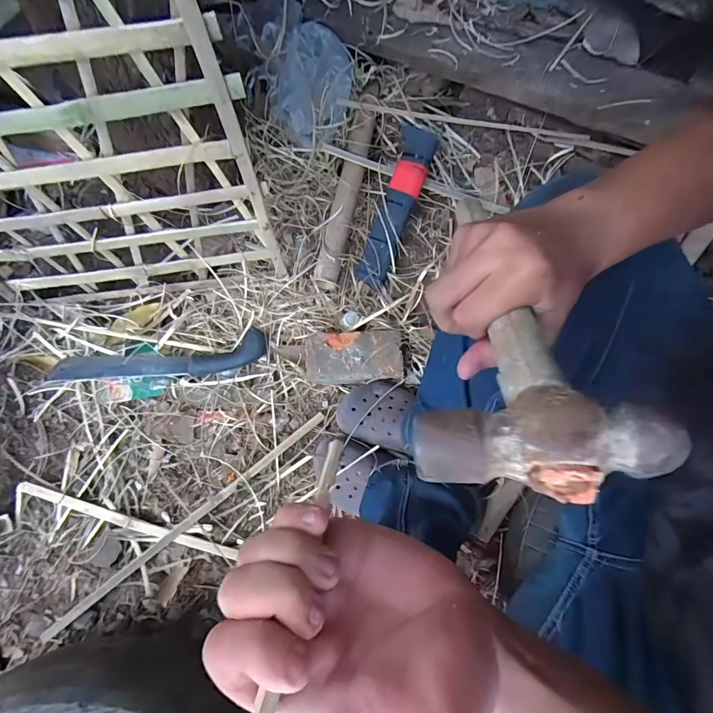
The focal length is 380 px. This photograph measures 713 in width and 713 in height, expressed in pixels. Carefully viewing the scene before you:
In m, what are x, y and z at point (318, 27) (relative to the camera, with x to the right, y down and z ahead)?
(-0.077, -0.669, 0.782)

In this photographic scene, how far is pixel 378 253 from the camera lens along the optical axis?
0.741 metres

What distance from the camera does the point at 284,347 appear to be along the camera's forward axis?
0.709 metres

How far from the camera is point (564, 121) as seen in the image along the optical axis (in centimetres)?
76.3

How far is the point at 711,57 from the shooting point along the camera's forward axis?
708 millimetres

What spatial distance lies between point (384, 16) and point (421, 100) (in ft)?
0.541

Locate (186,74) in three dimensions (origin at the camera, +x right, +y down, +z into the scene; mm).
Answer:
(-203, -336, 458)

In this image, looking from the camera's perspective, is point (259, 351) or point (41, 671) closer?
point (41, 671)

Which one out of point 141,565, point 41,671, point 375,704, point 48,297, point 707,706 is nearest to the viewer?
point 375,704

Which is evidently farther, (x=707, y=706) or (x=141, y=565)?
(x=141, y=565)

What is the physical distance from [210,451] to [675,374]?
65.5cm

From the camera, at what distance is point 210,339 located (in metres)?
0.710

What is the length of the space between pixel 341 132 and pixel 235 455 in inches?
26.69

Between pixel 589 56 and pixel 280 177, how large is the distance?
63.2cm

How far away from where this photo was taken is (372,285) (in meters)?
0.744

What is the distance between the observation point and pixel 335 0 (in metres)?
0.789

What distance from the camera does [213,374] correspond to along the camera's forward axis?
70.2 cm

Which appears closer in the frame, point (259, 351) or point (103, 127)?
point (103, 127)

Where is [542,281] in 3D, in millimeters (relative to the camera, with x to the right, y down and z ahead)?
(95, -38, 196)

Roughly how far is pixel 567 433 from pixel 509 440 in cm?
2.0

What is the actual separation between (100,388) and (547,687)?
75.4cm

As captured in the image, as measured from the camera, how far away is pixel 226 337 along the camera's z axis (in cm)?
73.4

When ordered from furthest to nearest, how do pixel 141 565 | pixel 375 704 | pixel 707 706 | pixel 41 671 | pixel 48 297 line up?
pixel 48 297 > pixel 141 565 > pixel 41 671 > pixel 707 706 > pixel 375 704
